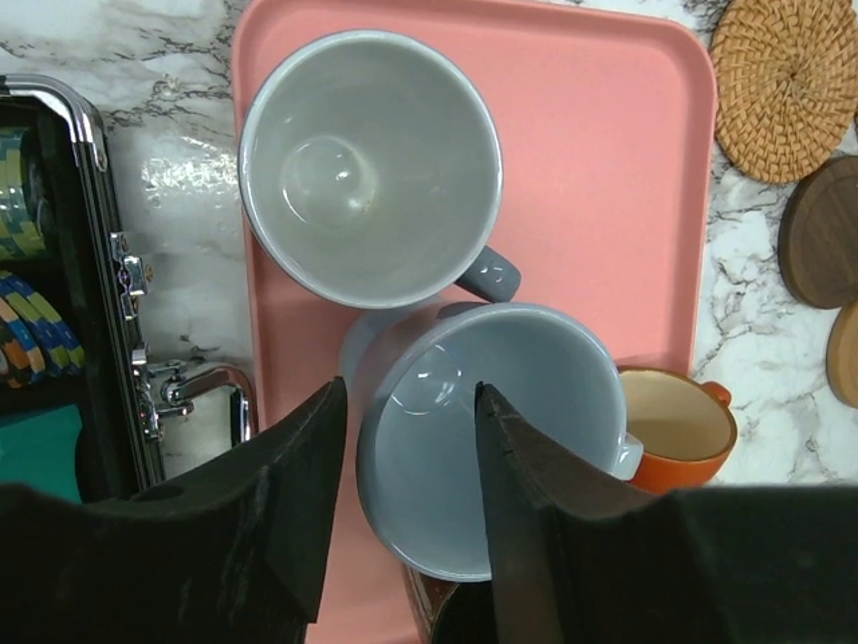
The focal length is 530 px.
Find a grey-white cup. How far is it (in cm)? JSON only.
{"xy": [370, 168], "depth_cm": 20.1}
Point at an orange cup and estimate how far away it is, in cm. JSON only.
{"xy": [684, 423], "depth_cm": 24.7}
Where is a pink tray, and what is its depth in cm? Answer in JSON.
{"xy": [599, 97], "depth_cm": 24.4}
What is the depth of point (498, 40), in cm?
22.4
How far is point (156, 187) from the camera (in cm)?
19.6
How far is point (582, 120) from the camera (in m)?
0.244
